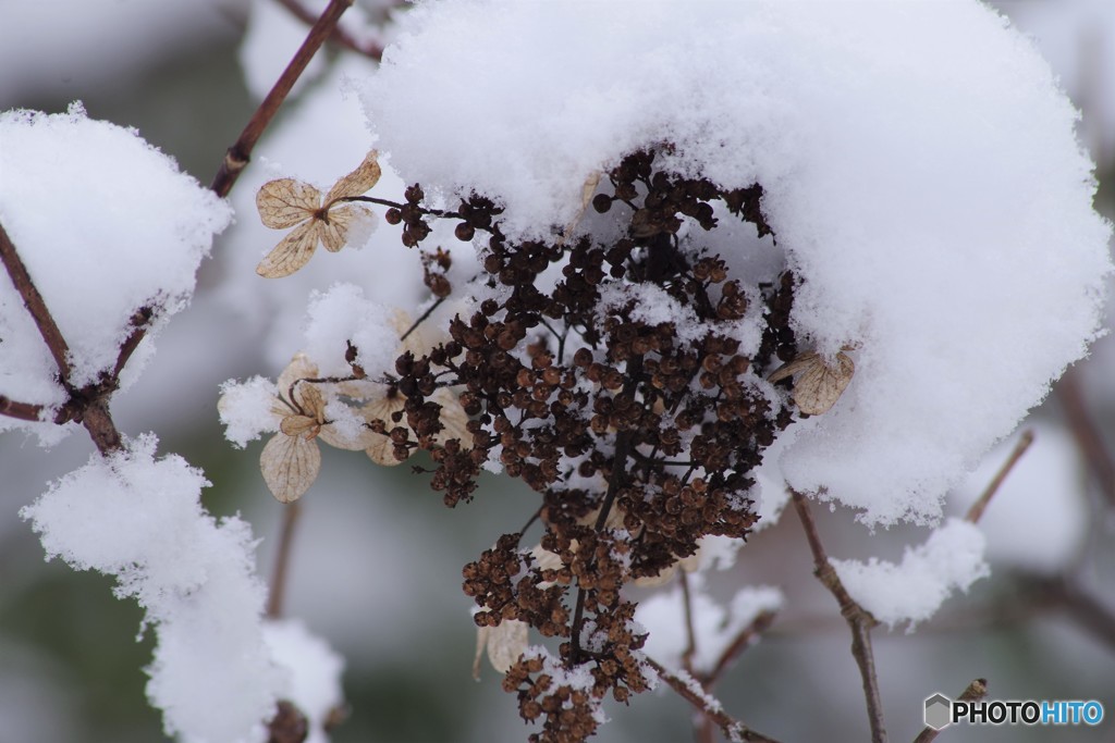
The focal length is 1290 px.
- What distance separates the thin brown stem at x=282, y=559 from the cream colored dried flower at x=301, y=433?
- The distance is about 3.9 inches.
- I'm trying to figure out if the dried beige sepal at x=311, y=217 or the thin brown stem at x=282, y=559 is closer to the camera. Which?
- The dried beige sepal is closest.
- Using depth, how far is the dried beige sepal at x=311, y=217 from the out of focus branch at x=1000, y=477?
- That's roughly 6.0 inches.
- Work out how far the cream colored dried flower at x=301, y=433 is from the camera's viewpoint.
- Approximately 8.7 inches.
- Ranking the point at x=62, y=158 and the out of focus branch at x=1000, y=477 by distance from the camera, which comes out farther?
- Looks like the out of focus branch at x=1000, y=477.
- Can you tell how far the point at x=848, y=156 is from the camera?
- The camera is 7.7 inches from the point at x=848, y=156.
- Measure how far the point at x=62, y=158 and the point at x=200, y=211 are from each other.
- Looks like 0.9 inches.
